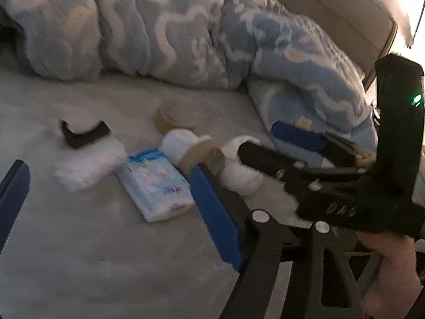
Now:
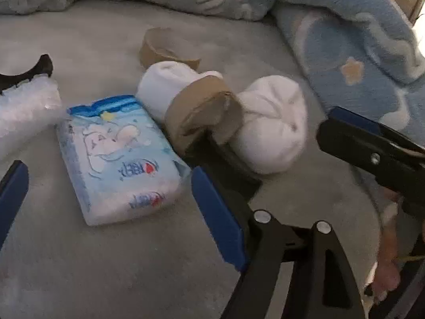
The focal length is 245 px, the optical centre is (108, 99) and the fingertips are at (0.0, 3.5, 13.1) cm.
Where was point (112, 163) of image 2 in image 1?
[158, 188]
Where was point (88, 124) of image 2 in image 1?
[138, 166]
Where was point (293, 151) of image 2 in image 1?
[255, 181]
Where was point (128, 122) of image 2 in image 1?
[160, 166]
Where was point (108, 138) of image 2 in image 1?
[151, 174]
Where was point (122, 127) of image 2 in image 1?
[157, 168]
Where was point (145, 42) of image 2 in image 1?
[159, 112]
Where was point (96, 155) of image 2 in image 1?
[148, 183]
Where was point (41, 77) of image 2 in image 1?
[111, 137]
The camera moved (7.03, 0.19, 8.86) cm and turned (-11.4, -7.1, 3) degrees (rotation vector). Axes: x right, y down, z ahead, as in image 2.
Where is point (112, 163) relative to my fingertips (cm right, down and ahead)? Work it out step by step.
In image 1: (158, 188)
Lens distortion: small
With the camera's turn undone = (158, 188) rotated by (11.4, 7.1, -3) degrees = (191, 134)
Shift in x = 191 - 112 = 79 px
Pixels from centre = 191 - 108 = 83 px
Depth = (focal length × move right - pixels from centre × move ahead) / shift = (245 × 7.03 - 83 × 8.86) / 79 = (1722.35 - 735.38) / 79 = 986.97 / 79 = 12.5 cm
Right of the camera = (x - centre x) × depth / focal length = (112 - 108) × 12.5 / 245 = 0.2 cm
Down from the camera = (y - centre y) × depth / focal length = (163 - 99) × 12.5 / 245 = 3.3 cm
Offset = (right, down, depth) - fingertips = (0.2, 3.3, 12.5) - (0.0, 3.5, 13.1) = (0.2, -0.2, -0.6) cm
Between the fingers? yes
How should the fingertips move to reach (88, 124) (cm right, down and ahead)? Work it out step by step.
In image 1: (138, 166)
Lens distortion: small
With the camera's turn undone = (138, 166) rotated by (11.4, 7.1, -3) degrees = (170, 114)
Shift in x = 170 - 88 = 82 px
Pixels from centre = 170 - 108 = 62 px
Depth = (focal length × move right - pixels from centre × move ahead) / shift = (245 × 7.03 - 62 × 8.86) / 82 = (1722.35 - 549.32) / 82 = 1173.03 / 82 = 14.3 cm
Right of the camera = (x - centre x) × depth / focal length = (88 - 108) × 14.3 / 245 = -1.2 cm
Down from the camera = (y - centre y) × depth / focal length = (124 - 99) × 14.3 / 245 = 1.5 cm
Offset = (right, down, depth) - fingertips = (-1.2, 1.5, 14.3) - (0.0, 3.5, 13.1) = (-1.2, -2.0, 1.2) cm
Between the fingers? no
